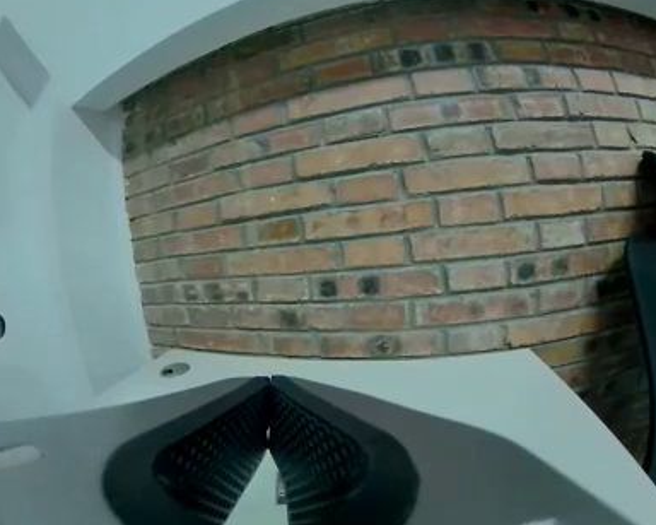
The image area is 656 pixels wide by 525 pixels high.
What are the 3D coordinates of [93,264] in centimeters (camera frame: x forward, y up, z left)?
(44.8, -1.0, 54.3)

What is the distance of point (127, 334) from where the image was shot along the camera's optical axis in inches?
20.67

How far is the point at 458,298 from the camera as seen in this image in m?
0.453

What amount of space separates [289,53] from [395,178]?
33.0cm

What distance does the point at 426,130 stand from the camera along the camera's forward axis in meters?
0.422

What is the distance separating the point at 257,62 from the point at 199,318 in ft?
1.930

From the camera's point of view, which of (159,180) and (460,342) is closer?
(460,342)

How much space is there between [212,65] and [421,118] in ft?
1.508

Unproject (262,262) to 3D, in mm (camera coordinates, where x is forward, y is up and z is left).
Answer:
(499, 0, 129)

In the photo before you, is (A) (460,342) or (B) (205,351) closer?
(A) (460,342)

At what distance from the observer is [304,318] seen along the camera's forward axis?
501 millimetres

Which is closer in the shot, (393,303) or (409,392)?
(409,392)

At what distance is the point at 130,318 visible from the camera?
0.539 m

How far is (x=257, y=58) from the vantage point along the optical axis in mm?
438

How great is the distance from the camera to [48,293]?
349 millimetres

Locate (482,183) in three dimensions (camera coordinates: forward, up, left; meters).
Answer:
(0.421, 0.131, -0.271)

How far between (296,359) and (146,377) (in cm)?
32.0

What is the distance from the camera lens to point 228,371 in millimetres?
472

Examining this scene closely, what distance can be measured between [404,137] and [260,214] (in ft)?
0.986

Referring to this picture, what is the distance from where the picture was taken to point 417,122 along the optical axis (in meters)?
0.422

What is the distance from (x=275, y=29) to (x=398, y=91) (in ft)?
0.960
